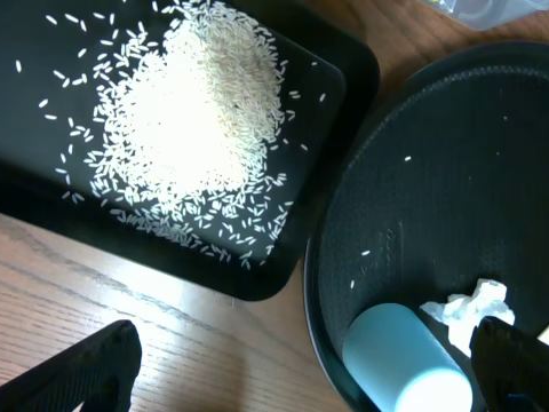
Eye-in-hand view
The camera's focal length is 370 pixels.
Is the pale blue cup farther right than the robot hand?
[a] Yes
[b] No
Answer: a
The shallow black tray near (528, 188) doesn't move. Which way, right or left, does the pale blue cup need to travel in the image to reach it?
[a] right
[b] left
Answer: a
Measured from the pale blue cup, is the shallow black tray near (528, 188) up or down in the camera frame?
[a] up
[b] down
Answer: a
